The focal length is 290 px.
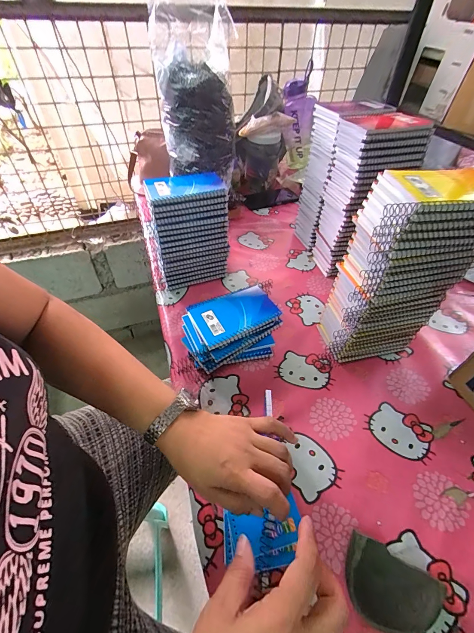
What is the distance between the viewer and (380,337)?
0.47m

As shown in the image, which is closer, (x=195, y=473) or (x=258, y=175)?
(x=195, y=473)

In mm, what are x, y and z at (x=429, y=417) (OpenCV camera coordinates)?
(287, 151, 439)

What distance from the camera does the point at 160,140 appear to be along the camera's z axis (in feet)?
2.57

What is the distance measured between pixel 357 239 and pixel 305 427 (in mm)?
276

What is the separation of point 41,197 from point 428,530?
1.20m

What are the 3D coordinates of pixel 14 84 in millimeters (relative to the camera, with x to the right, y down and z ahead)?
(-548, -572, 726)

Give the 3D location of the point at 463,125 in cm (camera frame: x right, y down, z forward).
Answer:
(67.2, -56.8, 87.5)

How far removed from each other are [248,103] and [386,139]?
2.153 feet

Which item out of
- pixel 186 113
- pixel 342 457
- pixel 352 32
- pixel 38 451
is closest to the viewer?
pixel 38 451

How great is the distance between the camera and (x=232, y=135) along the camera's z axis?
68.6 centimetres

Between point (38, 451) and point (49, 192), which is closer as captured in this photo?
point (38, 451)

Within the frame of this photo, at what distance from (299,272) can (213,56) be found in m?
0.46

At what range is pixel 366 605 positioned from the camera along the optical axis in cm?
29.1

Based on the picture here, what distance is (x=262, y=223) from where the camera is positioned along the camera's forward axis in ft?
2.63

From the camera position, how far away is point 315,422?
0.43 metres

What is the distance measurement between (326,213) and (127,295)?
922mm

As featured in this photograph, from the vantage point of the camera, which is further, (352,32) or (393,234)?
(352,32)

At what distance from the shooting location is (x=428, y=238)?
33.4 cm

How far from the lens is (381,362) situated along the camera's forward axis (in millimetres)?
507

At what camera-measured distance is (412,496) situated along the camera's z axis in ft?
1.22

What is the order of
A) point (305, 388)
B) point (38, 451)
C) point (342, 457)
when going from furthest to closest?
point (305, 388) → point (342, 457) → point (38, 451)

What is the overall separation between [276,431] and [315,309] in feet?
1.06
